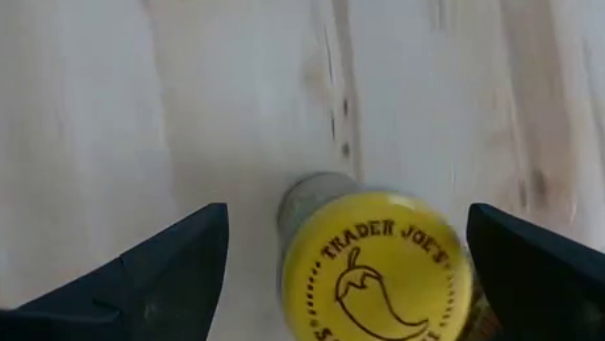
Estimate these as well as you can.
Q1. How far is the yellow lid at (x=376, y=273) laterally from where the fingertips are, in metres? Use a full sentence.
A1. The side offset from the fingertips to the yellow lid at (x=376, y=273) works out to 0.006 m to the right.

Q2. depth from camera for the yellow lid at (x=376, y=273)
(in metres) Use a full sentence.
A2. The estimated depth of the yellow lid at (x=376, y=273) from the camera is 0.104 m.

Q3. For the yellow lid at (x=376, y=273), give the up-or-down offset from the gripper's boresight in the wrist image. (in metres) Use a full sentence.
A3. To bring the jaws onto the yellow lid at (x=376, y=273) vertically in the wrist view, the gripper should travel 0.009 m down.

